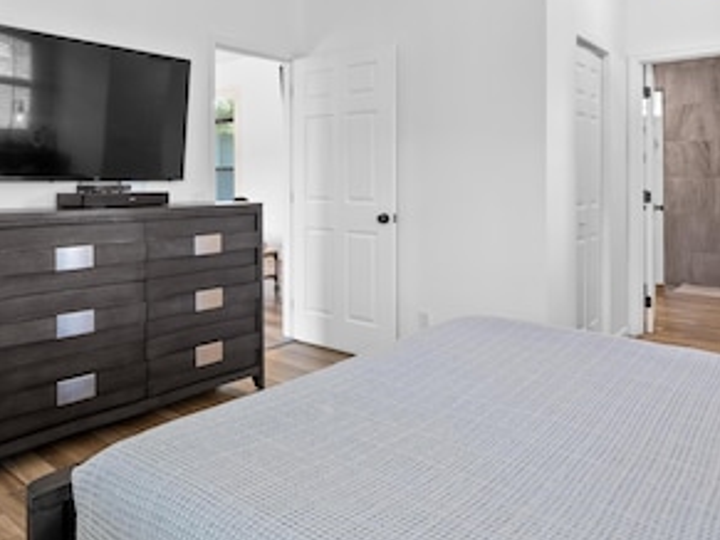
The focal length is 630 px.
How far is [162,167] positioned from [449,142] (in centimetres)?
171

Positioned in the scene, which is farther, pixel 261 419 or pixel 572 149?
pixel 572 149

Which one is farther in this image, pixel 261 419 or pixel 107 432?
pixel 107 432

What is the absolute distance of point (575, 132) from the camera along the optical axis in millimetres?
3991

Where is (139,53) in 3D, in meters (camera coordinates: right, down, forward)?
(-1.15, -1.13, 3.02)

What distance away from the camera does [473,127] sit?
380 cm

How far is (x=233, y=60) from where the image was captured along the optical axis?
603 centimetres

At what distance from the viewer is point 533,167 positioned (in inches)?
143

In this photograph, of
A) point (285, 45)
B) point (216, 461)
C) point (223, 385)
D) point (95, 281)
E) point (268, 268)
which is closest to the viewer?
point (216, 461)

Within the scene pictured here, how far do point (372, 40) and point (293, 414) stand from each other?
3.19 metres

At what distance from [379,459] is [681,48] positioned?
14.5 ft

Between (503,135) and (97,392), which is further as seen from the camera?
(503,135)

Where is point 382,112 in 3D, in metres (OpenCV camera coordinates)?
(0.11, -1.01, 4.04)

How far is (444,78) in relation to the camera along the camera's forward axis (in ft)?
12.6

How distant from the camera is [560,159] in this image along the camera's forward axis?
12.3 ft

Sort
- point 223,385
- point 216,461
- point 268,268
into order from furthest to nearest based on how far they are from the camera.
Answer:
point 268,268, point 223,385, point 216,461

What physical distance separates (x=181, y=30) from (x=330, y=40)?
3.84 feet

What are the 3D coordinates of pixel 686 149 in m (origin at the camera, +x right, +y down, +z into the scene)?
(3.19, -1.30, 7.23)

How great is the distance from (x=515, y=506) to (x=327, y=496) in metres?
0.31

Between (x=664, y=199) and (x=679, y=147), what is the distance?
553 millimetres

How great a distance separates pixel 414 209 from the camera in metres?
4.05

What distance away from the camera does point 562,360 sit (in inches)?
81.5

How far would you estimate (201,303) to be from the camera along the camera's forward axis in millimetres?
3120
